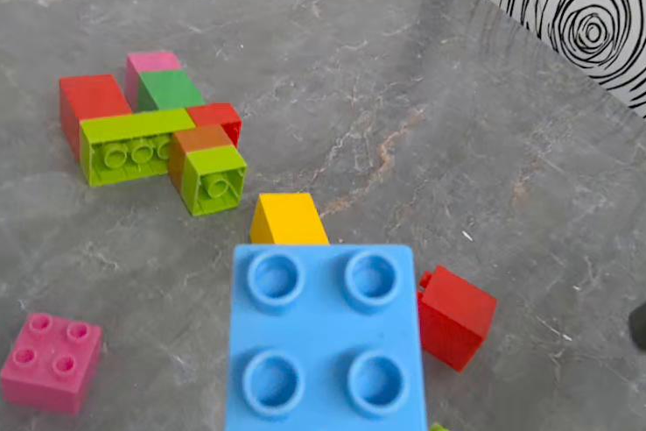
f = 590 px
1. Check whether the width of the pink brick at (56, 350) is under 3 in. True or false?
true
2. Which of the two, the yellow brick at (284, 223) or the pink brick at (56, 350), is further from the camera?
I'd go with the yellow brick.
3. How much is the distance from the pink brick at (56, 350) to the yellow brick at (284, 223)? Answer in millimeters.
Just about 129 mm.
